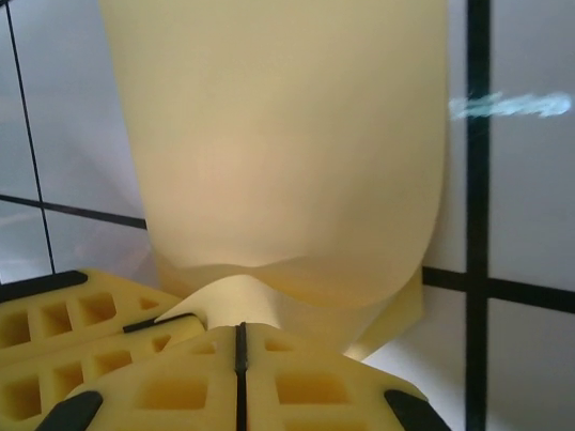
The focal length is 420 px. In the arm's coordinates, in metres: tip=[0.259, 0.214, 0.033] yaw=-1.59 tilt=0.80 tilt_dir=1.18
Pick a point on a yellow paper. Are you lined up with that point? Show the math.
Yellow paper: at (279, 56)
Going straight down, the gripper lands at: (304, 310)
Error right in the image ~ -0.006 m
Error up in the image ~ 0.063 m
Image right, in the arm's axes = (cos(yaw), sin(yaw)) = (cos(-1.59), sin(-1.59)) = (-0.019, -1.000)
Image up, in the arm's axes = (-sin(yaw), cos(yaw)) = (1.000, -0.019)
Move = error right * image right + error up * image up = -0.006 * (-0.019, -1.000) + 0.063 * (1.000, -0.019) = (0.063, 0.005) m
Target = tip + move = (0.259, 0.214) + (0.063, 0.005) = (0.322, 0.219) m
Length of the move = sqrt(0.063**2 + 0.005**2) = 0.063 m
Lined up (within 0.02 m)? 0.063 >= 0.02, so no
